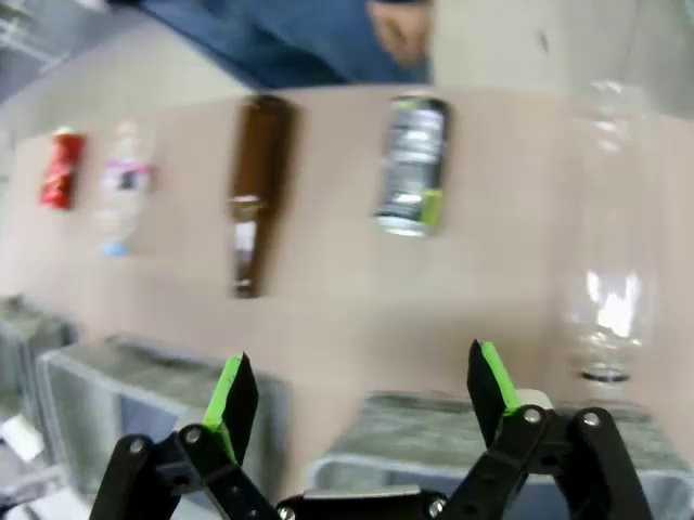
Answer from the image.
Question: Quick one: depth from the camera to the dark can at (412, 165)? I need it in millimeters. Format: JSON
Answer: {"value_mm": 301}

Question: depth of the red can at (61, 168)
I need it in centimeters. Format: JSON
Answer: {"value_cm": 48.5}

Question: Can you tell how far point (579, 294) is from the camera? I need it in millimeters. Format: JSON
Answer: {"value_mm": 294}

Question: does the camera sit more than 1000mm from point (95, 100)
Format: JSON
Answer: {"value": true}

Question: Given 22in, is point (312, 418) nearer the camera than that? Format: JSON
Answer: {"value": true}

